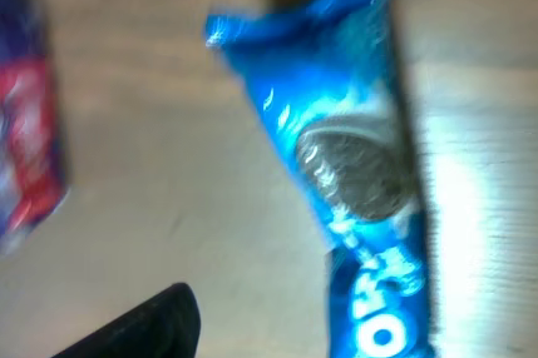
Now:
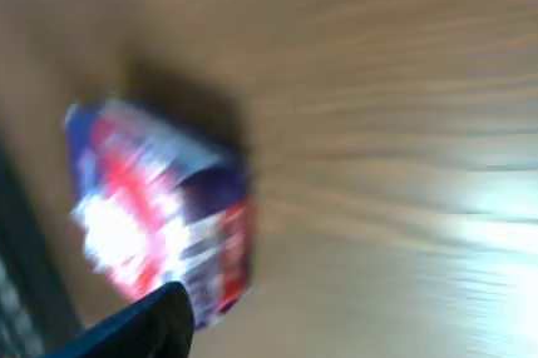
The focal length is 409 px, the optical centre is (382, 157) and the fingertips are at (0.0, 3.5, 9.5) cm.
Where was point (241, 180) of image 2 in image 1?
[28, 30]
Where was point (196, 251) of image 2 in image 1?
out of view
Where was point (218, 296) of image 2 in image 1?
[12, 202]
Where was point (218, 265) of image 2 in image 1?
[4, 158]
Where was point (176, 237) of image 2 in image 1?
out of view
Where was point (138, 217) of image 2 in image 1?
out of view
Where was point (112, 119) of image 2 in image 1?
out of view
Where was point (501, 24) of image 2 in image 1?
out of view
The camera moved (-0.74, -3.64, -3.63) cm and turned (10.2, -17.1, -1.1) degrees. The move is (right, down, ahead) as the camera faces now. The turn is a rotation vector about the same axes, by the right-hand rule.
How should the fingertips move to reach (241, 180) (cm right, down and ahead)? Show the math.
In image 1: (28, 30)
Lens distortion: small
Without the rotation = (28, 30) rotated by (-10.2, 17.1, 1.1) degrees = (211, 117)
Parallax in y = 117 − 180 = -63 px
Pixels from centre = 117 − 157 = -40 px
Depth = (focal length × move down − pixels from centre × move ahead) / parallax = (409 × (-3.64) − (-40) × (-3.63)) / (-63) = (-1488.76 − 145.2) / (-63) = -1633.96 / (-63) = 25.9 cm
Right of the camera = (x − centre x) × depth / focal length = (241 − 382) × 25.9 / 409 = -8.9 cm
Down from the camera = (y − centre y) × depth / focal length = (180 − 157) × 25.9 / 409 = 1.5 cm
Offset = (right, down, depth) − fingertips = (-8.9, 1.5, 25.9) − (0.0, 3.5, 9.5) = (-8.9, -2.0, 16.4) cm
Between the fingers? no
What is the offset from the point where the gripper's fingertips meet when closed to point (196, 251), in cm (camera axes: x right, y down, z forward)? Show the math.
In image 1: out of view, so can't triangulate
Estimated depth ≈ 23.9 cm
Right of the camera ≈ -11.0 cm
Down from the camera ≈ 5.6 cm
Offset = (right, down, depth) − fingertips = (-11.0, 5.6, 23.9) − (0.0, 3.5, 9.5) = (-11.0, 2.1, 14.4) cm
Between the fingers? no
